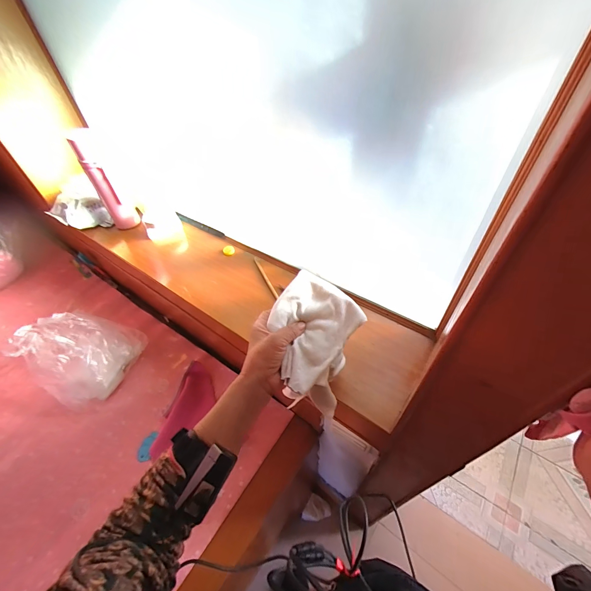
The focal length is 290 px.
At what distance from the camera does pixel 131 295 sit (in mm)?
998

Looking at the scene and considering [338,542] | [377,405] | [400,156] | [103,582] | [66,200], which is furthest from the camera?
[400,156]

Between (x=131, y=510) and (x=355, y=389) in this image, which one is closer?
(x=131, y=510)

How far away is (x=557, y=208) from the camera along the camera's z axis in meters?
0.15

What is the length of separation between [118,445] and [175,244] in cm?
54.2

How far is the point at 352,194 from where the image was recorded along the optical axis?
1.30 m

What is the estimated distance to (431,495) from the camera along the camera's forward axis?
1.22m

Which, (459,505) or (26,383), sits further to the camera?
(459,505)

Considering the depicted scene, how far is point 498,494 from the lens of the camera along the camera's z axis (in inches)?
47.90

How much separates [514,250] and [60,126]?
3.684 ft

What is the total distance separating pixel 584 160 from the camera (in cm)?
12.9

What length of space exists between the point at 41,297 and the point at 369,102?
1698 millimetres

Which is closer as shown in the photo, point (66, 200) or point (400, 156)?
point (66, 200)

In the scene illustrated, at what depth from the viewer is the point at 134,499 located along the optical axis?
0.31 metres

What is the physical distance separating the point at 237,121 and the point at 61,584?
4.793 feet

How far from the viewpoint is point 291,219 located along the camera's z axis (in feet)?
3.92

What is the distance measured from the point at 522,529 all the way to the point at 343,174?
1636mm

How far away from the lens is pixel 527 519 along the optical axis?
1.17 metres

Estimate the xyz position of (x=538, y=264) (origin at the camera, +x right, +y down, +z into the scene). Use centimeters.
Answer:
(14.2, -1.8, 16.9)

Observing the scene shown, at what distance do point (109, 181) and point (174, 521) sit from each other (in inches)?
30.71

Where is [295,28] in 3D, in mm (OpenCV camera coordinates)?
(-1, -1566, 1694)

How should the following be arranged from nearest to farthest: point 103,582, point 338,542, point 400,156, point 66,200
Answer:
point 103,582, point 66,200, point 338,542, point 400,156

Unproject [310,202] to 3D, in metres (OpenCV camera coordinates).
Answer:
(0.063, -0.397, 1.233)
